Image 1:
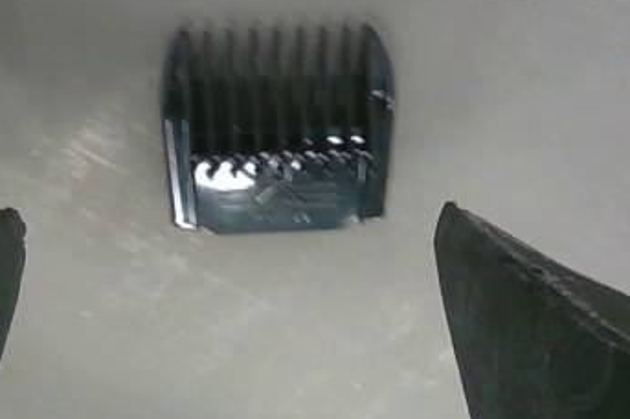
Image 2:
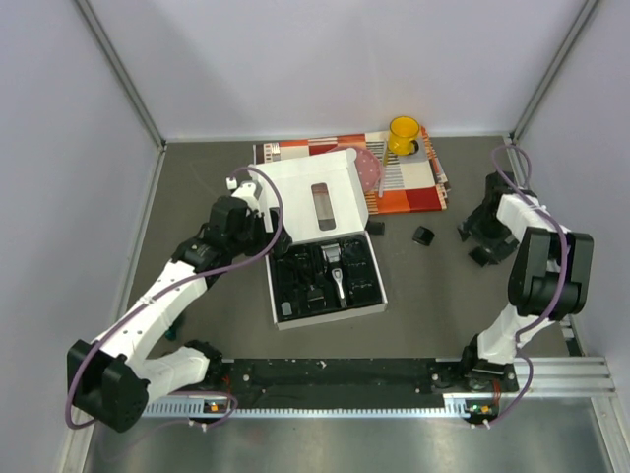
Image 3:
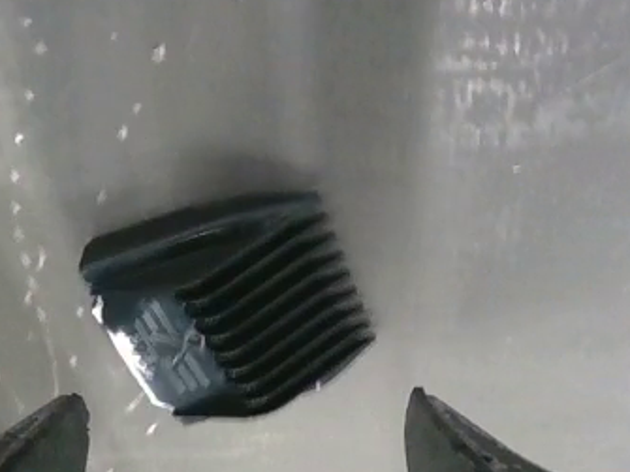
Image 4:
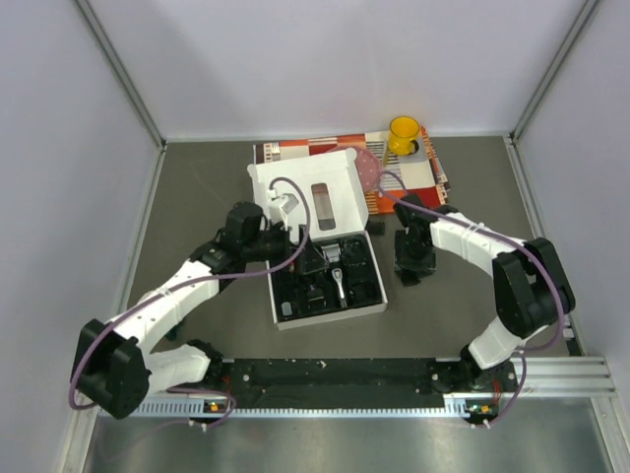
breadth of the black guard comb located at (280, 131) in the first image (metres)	0.049
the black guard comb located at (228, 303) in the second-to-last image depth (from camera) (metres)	0.144
